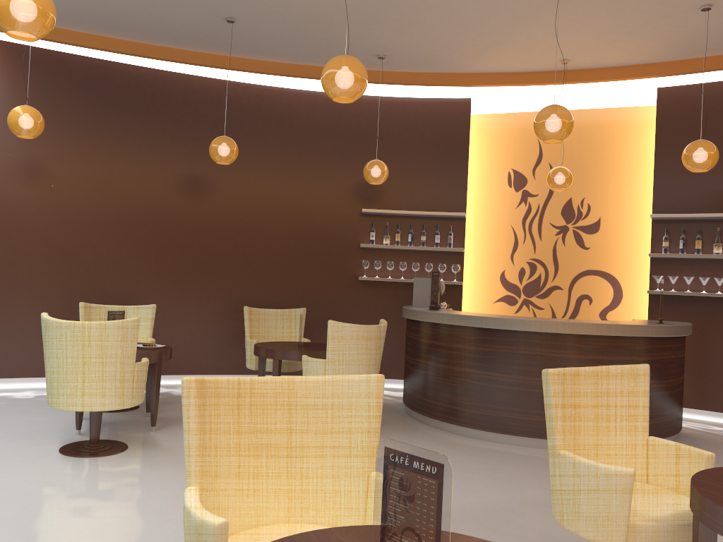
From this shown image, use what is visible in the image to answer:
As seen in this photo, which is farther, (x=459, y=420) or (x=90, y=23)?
(x=90, y=23)

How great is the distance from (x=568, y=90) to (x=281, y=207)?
3.92m

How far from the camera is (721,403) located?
6.90m

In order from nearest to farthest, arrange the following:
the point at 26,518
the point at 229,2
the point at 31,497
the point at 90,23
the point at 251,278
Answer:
the point at 26,518 → the point at 31,497 → the point at 229,2 → the point at 90,23 → the point at 251,278

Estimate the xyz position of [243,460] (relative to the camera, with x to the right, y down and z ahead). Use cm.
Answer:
(-42, 67, 222)

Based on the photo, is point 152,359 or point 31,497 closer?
point 31,497

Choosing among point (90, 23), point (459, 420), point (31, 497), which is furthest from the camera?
point (90, 23)

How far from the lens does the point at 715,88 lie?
23.2 feet

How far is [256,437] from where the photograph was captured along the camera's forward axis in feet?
7.43

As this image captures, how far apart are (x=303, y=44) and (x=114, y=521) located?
5443 mm

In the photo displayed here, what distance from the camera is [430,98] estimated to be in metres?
8.20

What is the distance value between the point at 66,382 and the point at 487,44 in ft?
17.5

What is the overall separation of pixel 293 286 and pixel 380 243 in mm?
1266

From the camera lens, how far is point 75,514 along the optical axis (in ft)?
11.3

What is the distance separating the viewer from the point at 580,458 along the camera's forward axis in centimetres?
257

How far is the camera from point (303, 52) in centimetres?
733

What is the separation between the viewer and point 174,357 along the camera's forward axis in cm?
764

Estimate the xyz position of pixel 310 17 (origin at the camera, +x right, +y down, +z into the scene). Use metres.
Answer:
(-0.52, -2.57, 6.33)

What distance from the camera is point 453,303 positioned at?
26.6 feet

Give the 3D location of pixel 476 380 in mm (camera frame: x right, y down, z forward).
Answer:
(1029, 978, 5580)

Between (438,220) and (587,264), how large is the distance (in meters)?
2.07

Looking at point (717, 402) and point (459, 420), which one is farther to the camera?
point (717, 402)

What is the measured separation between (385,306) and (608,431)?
5.21 meters
